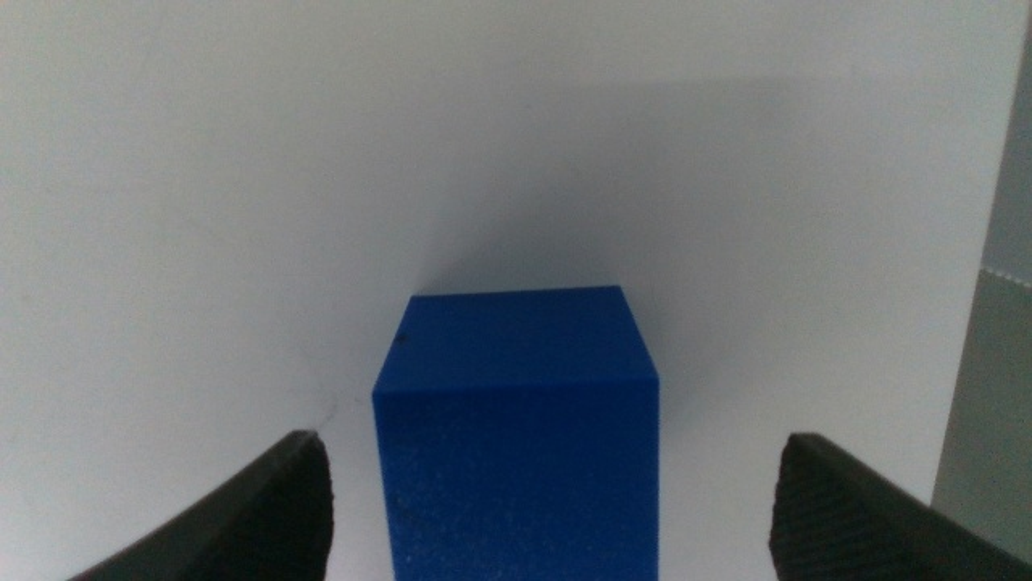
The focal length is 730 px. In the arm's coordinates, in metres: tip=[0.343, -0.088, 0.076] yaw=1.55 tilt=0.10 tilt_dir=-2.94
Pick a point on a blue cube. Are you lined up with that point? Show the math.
Blue cube: pixel (520, 428)
Going straight down, the gripper lands at: (554, 431)
Error right in the picture ≈ -0.007 m
Error up in the picture ≈ 0.001 m
Picture right, in the arm's axes = (cos(yaw), sin(yaw)) = (cos(1.55), sin(1.55)) = (0.021, 1.000)
Picture up, in the arm's axes = (-sin(yaw), cos(yaw)) = (-1.000, 0.021)
Move = error right × picture right + error up × picture up = -0.007 × (0.021, 1.000) + 0.001 × (-1.000, 0.021) = (-0.001, -0.007) m
Goal = tip + move = (0.343, -0.088) + (-0.001, -0.007) = (0.342, -0.095) m
Length of the move = √((-0.001)² + (-0.007)²) = 0.007 m
Lined up (within 0.02 m)? 0.007 < 0.02, so yes
